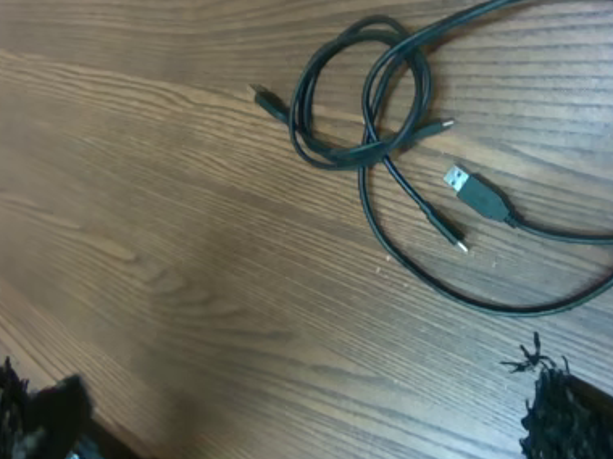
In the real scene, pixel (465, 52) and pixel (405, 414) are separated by 22.6 centimeters, point to point.
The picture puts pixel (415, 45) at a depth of 28.1 centimeters.
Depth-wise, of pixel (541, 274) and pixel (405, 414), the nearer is pixel (541, 274).
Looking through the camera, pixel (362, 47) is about 32.8 centimeters away.
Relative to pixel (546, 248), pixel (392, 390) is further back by 6.5 centimeters.
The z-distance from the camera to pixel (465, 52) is 29.3 centimeters.
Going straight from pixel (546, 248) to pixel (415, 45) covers 12.9 centimeters.
